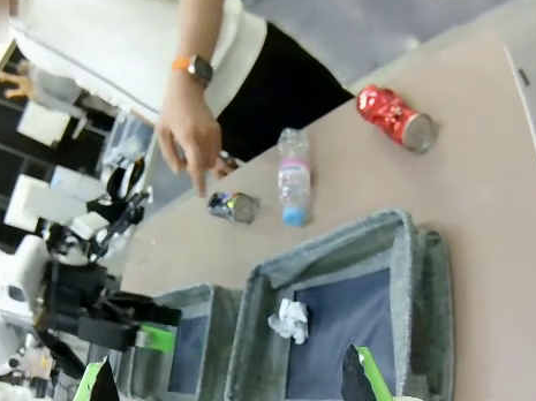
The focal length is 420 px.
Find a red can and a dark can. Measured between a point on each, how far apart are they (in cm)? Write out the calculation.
Red can: pixel (397, 119), depth ≈ 47.5 cm
Dark can: pixel (232, 206), depth ≈ 75.4 cm
Difference across the image ≈ 21.4 cm
Depth difference = 75.4 - 47.5 = 27.9 cm
Total distance = √(difference across the image² + depth difference²) = √(21.4² + 27.9²) = 35.2 cm
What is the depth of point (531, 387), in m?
0.29
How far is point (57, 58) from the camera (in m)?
0.77
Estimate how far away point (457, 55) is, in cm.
45.3
